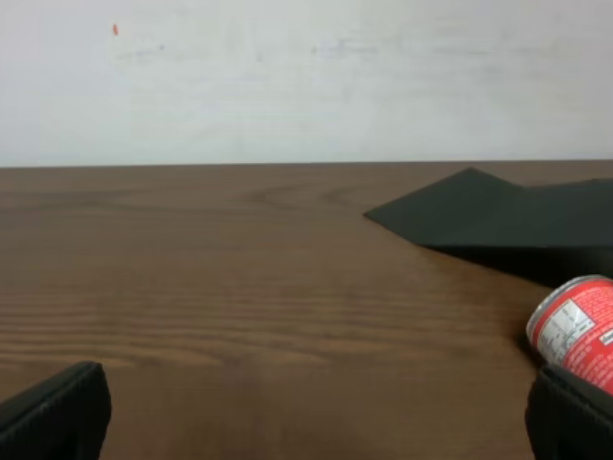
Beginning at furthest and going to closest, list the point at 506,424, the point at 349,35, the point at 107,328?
the point at 349,35 → the point at 107,328 → the point at 506,424

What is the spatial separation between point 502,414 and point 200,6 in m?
0.514

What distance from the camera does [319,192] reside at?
1.798ft

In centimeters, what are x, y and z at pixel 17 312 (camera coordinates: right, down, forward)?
(-23.2, 6.7, 37.0)

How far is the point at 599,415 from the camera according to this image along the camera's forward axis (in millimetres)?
71

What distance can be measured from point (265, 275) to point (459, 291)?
0.169 metres

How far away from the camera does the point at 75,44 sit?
1.811 feet

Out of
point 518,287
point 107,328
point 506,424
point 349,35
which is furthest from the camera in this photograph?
point 349,35

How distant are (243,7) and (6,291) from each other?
0.388 m

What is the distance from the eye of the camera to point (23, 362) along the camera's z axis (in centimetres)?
32.7

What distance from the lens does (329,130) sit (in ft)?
1.997

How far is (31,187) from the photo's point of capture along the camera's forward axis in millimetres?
568

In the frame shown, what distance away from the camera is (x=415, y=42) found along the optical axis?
0.552 meters

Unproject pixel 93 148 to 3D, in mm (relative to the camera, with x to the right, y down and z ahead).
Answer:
(-287, -110, 619)

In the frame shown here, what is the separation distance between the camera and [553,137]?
0.617m

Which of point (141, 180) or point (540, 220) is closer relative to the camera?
point (540, 220)

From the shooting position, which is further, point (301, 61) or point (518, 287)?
point (301, 61)

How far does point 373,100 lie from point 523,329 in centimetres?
35.3

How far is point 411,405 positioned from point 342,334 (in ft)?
0.249

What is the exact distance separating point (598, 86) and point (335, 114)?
34.5cm

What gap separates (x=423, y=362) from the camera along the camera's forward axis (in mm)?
322

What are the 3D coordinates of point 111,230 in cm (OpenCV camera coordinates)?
(-20.3, 0.0, 47.9)

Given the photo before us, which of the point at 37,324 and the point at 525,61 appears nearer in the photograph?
the point at 37,324
